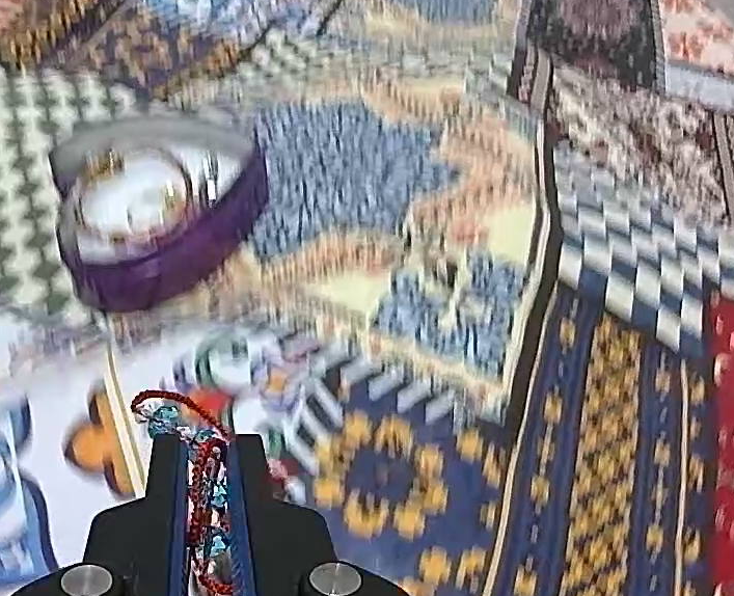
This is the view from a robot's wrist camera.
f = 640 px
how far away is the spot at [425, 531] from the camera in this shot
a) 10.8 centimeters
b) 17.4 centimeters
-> b
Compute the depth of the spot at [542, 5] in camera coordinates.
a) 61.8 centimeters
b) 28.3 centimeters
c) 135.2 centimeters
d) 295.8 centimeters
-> a
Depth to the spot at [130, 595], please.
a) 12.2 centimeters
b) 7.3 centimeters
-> b
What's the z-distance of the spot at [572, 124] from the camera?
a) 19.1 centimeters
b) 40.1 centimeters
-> b
